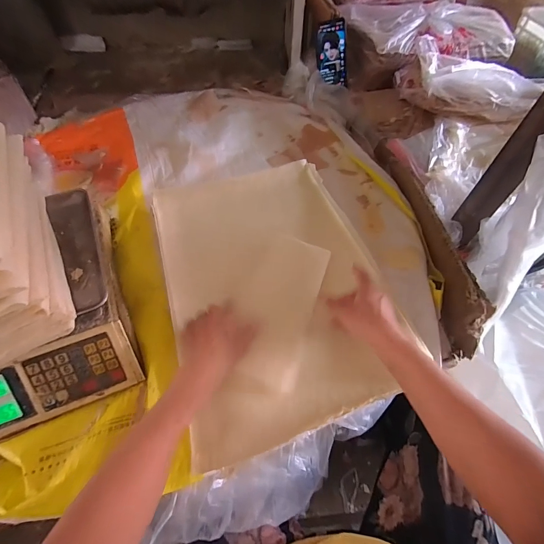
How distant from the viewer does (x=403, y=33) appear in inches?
29.45

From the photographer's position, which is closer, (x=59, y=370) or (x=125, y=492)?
(x=125, y=492)

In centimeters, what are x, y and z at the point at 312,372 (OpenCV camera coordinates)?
(5.8, 14.3, 43.4)

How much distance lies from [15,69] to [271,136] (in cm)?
91.4

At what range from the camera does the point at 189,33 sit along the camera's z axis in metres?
1.053

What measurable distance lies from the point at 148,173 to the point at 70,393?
0.432 metres

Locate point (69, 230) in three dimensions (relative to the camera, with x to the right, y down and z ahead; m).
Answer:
(-0.311, -0.064, 0.471)

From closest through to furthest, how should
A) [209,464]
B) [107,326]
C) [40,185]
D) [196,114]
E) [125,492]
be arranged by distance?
[125,492]
[209,464]
[107,326]
[40,185]
[196,114]

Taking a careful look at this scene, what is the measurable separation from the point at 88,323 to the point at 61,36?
3.636ft

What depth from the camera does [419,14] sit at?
781 millimetres

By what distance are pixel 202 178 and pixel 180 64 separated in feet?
1.963

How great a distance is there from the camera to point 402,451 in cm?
49.3

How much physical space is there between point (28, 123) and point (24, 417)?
716mm

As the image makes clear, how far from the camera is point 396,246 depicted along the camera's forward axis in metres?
0.563

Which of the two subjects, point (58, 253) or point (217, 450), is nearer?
point (217, 450)

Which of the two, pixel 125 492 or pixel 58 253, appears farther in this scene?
pixel 58 253

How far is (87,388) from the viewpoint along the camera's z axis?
0.419m

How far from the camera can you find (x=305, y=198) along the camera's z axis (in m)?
0.597

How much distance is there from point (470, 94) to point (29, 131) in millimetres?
1030

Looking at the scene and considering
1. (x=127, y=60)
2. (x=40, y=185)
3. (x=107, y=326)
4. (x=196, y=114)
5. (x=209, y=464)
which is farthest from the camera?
(x=127, y=60)

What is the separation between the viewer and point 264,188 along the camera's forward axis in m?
0.623

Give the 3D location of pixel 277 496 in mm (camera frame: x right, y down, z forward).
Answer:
(8, 296, 403)

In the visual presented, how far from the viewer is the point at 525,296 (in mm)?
652
